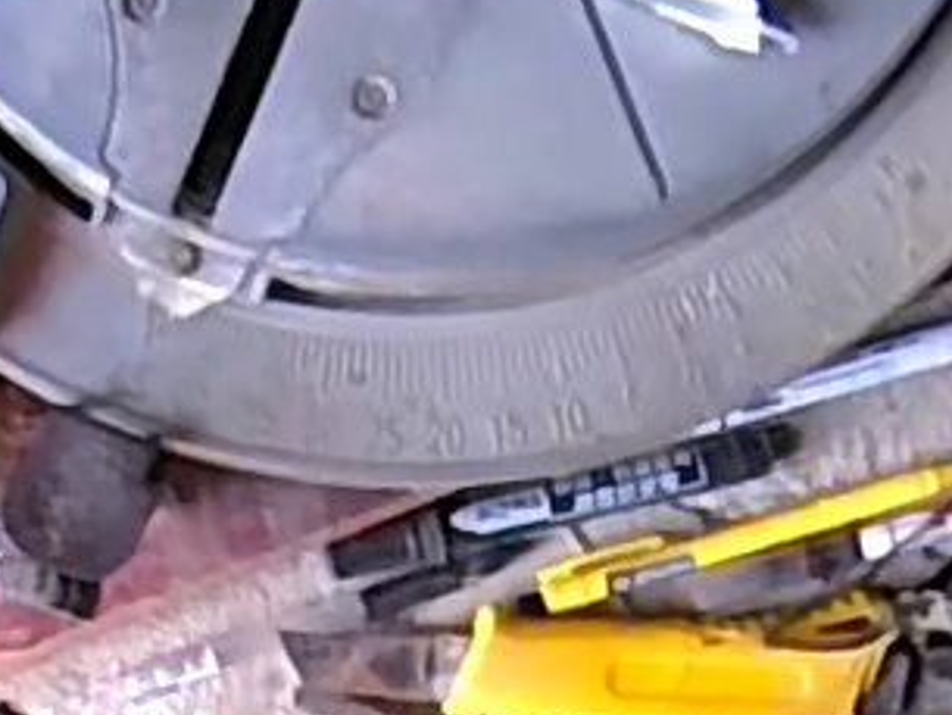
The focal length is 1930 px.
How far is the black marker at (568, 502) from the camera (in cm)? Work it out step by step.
Edges: (327, 570), (797, 453)
Physical size across the view ≈ 13.6 cm
Size in the image = √((797 − 327)² + (570 − 453)²) = 484 px
Distance from the camera = focal length × physical size / size in the image = 1930 × 13.6 / 484 = 54.2 cm
